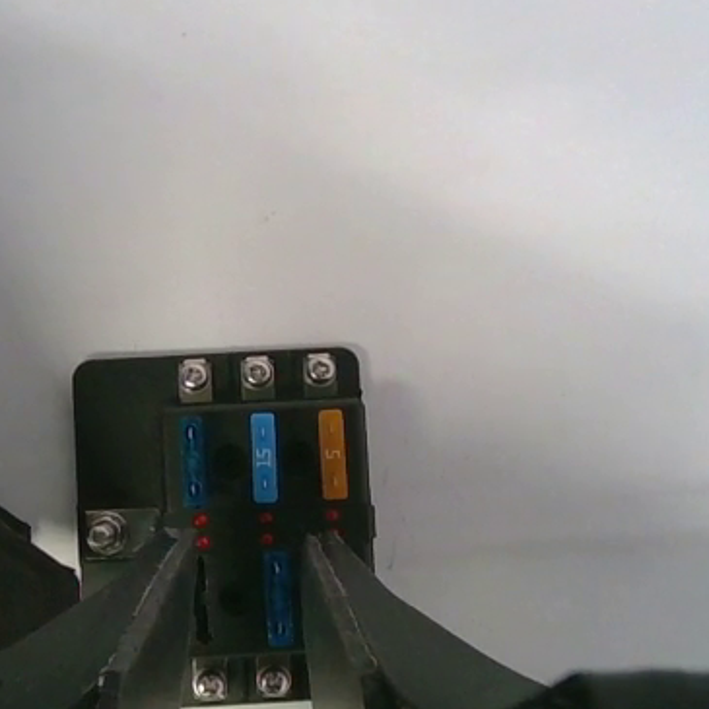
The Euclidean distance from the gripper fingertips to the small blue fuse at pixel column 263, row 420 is 3.1 cm.
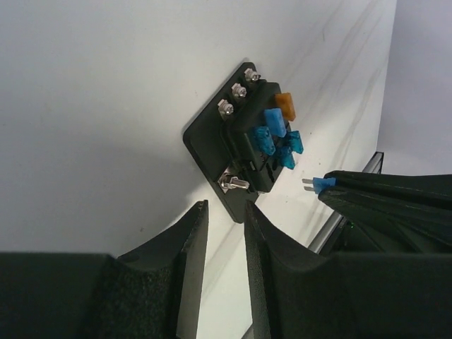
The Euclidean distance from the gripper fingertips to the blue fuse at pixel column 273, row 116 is 6.1 cm.
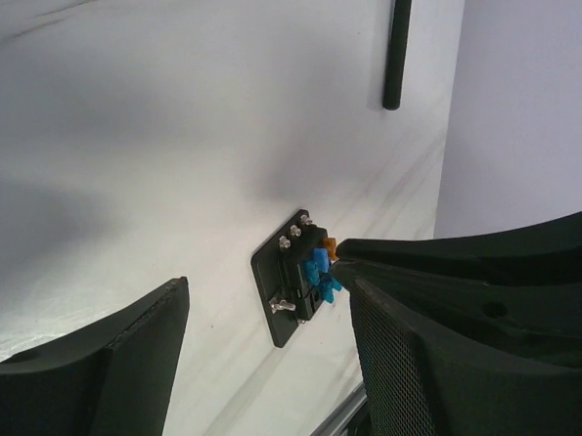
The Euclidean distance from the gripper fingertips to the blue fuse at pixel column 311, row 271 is 12.6 cm.
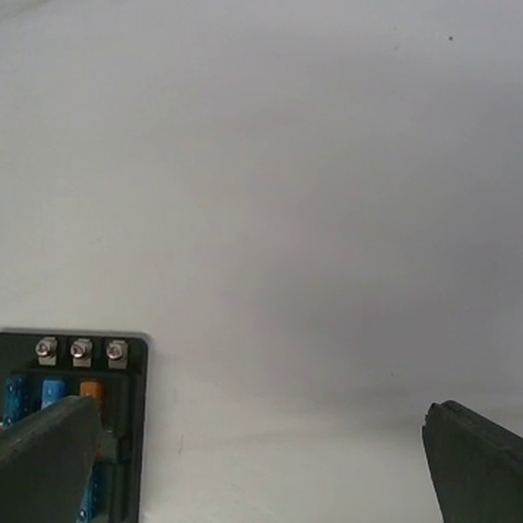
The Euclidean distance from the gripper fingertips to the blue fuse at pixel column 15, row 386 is 10.8 cm.
